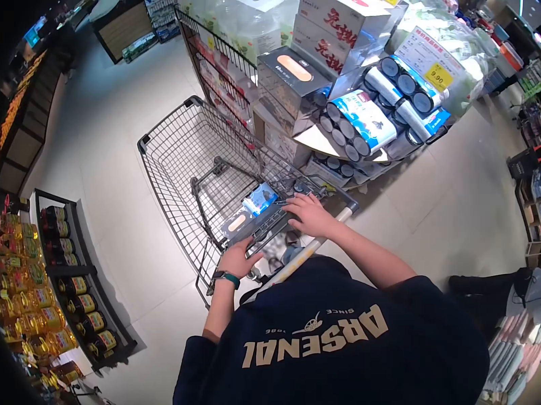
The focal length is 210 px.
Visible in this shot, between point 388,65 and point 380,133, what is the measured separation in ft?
0.567

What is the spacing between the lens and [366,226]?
1.470 metres

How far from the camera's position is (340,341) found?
214mm

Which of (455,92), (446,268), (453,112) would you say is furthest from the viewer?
(446,268)

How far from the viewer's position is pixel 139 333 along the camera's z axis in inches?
45.81

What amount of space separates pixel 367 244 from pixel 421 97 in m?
0.361

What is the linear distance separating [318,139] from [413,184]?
55.93 inches

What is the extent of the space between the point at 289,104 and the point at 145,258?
172.2cm

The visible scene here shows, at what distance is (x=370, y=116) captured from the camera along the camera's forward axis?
1.383 feet

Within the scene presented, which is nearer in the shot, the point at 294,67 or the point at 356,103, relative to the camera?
the point at 294,67

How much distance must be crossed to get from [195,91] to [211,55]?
1011mm

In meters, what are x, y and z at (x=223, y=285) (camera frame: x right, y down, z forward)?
(-0.113, 0.195, 0.457)

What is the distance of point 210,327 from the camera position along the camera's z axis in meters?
0.399

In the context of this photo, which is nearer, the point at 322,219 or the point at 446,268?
the point at 322,219

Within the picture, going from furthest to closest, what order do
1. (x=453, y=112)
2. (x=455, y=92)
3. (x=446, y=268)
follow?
(x=446, y=268) > (x=453, y=112) > (x=455, y=92)

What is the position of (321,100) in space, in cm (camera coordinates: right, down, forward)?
(12.6, -26.5, 47.8)

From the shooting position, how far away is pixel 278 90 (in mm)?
414

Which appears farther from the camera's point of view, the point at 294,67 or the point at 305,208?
the point at 305,208

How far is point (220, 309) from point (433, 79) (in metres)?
0.724

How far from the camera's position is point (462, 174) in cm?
143.6

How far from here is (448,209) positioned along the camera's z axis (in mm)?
1328

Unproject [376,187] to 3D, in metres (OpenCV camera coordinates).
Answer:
(0.819, -0.123, 1.474)

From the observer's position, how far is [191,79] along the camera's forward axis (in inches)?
62.18
